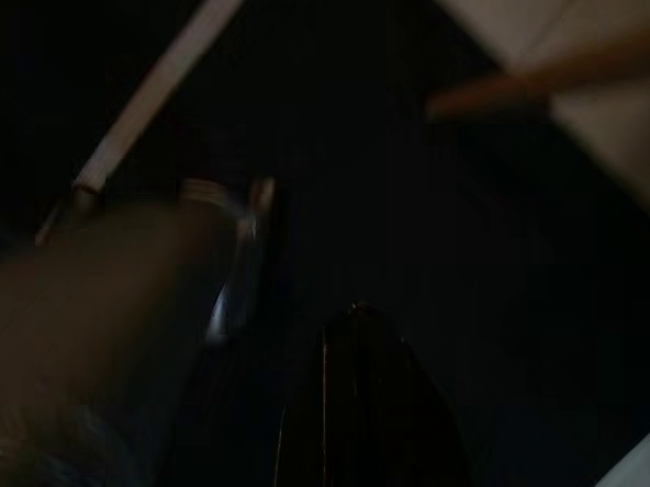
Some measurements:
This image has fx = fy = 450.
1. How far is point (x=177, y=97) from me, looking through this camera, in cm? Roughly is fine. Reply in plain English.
55cm, roughly.
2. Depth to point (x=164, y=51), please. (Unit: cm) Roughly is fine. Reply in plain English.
55cm, roughly.
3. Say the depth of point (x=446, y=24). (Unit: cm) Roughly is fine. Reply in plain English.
Its depth is about 56cm.
